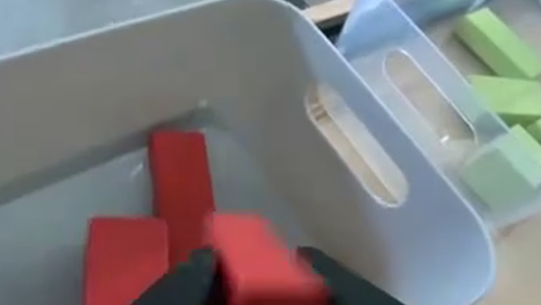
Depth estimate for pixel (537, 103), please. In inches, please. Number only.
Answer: 12.9
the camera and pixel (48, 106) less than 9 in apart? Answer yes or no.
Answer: Yes
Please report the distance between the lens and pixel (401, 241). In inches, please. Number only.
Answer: 7.9
